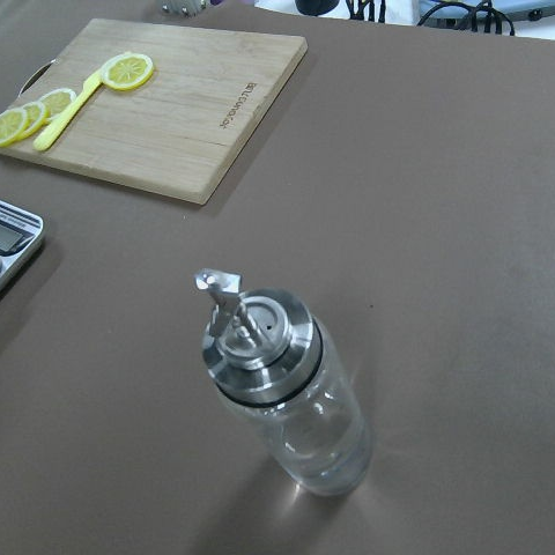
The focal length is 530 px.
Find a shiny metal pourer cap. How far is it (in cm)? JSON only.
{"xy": [261, 343], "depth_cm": 22.2}
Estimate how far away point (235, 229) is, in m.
0.489
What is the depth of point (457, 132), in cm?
49.6
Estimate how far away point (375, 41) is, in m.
0.595
